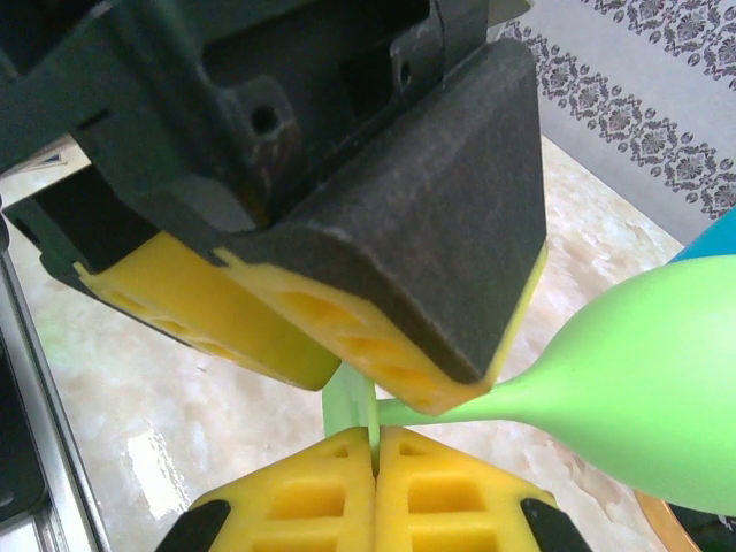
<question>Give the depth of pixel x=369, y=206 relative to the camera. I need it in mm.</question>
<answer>It's 43 millimetres away.</answer>
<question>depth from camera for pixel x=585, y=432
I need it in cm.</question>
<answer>About 12.0 centimetres.</answer>
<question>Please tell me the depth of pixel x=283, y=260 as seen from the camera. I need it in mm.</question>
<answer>The depth is 47 millimetres.</answer>
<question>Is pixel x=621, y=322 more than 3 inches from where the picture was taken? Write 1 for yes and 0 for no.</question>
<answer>1</answer>
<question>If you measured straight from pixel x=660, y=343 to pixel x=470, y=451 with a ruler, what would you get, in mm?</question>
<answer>approx 222 millimetres</answer>
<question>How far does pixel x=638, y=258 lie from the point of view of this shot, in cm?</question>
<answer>55.5 centimetres or so.</answer>
